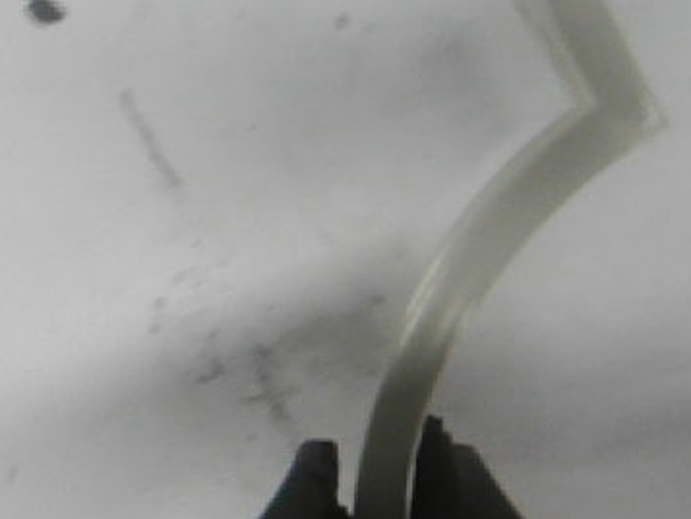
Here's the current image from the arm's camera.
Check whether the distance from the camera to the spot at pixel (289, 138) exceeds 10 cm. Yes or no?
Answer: yes
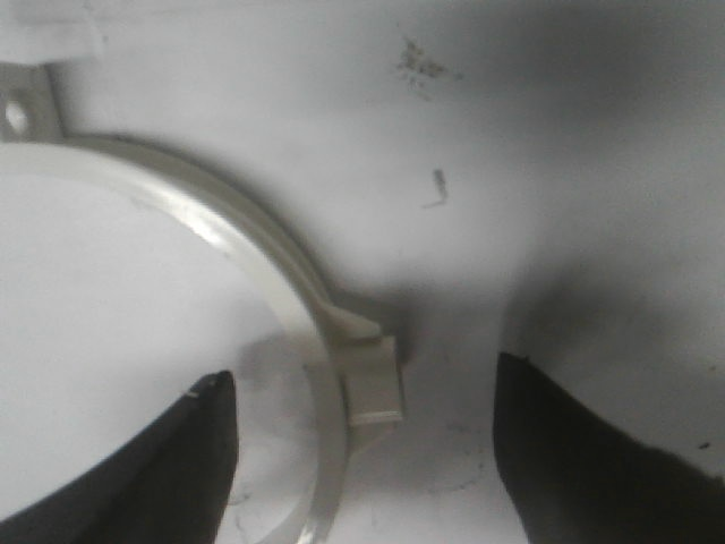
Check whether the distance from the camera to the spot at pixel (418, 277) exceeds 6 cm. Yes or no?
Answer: yes
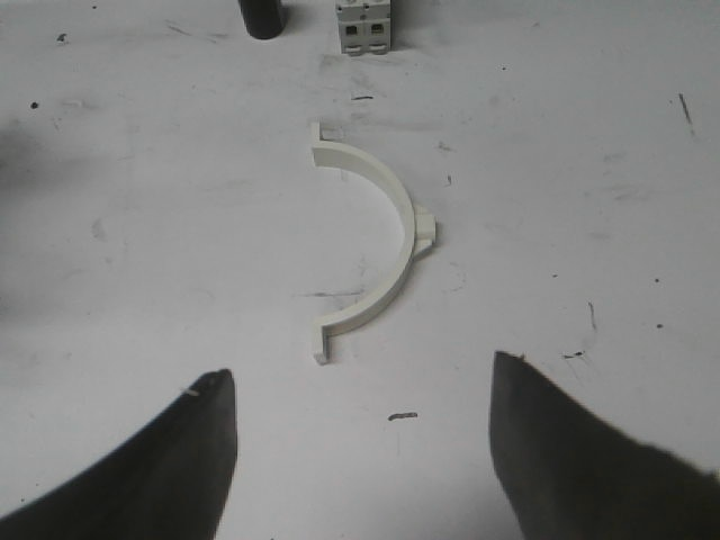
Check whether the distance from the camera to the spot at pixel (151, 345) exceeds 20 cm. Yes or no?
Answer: yes
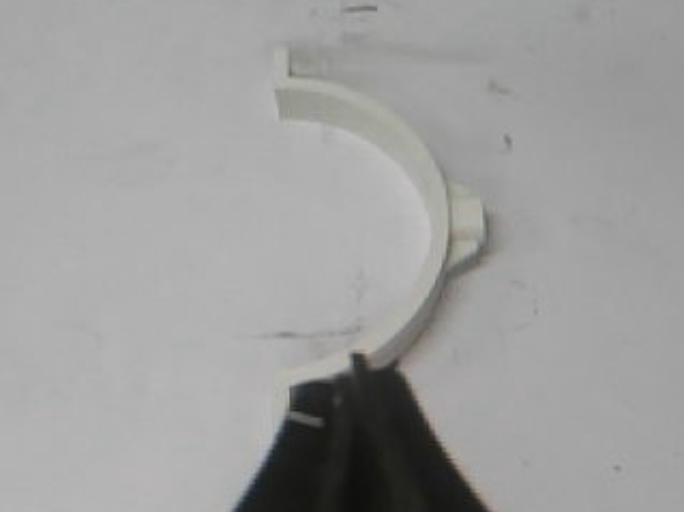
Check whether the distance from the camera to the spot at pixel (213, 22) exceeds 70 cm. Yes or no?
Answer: no
